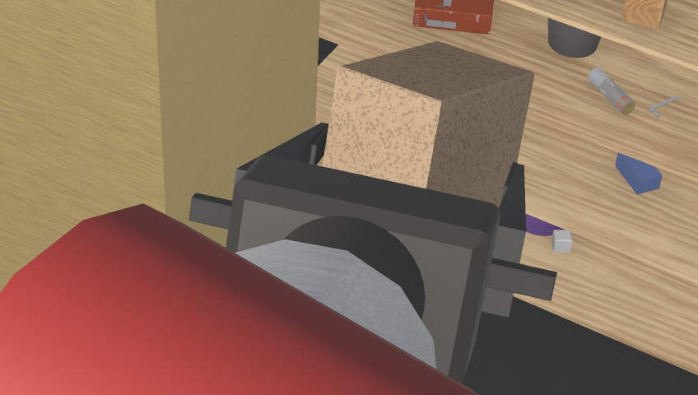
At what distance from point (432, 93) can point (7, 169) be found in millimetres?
1091

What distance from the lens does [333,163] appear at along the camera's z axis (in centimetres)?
62.8

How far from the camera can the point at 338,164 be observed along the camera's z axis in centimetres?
62.7

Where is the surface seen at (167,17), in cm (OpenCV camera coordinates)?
(-15.9, -15.8, 139.7)

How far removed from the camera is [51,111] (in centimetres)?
153.1

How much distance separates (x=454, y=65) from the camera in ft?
2.11

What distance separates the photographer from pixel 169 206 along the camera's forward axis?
1.54 meters

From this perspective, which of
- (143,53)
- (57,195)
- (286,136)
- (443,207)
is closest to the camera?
(443,207)

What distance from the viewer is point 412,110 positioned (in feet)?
1.97

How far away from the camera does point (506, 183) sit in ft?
1.97

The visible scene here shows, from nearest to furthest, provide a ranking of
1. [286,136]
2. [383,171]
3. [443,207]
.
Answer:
1. [443,207]
2. [383,171]
3. [286,136]

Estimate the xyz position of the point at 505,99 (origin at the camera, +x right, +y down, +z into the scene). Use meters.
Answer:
(0.063, -0.039, 0.637)

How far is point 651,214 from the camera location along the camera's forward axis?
1.82 m

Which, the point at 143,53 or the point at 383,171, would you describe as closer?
the point at 383,171

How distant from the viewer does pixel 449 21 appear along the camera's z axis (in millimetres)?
1823

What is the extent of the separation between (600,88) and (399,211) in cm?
128.8

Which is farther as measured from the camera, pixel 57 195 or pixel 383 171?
pixel 57 195

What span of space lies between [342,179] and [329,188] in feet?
0.04

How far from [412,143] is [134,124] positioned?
0.91 meters

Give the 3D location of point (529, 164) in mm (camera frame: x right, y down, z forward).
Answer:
(213, -38, 1874)

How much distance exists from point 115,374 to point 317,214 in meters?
0.16

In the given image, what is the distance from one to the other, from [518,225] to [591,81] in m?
1.26

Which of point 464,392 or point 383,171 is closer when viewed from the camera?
point 464,392
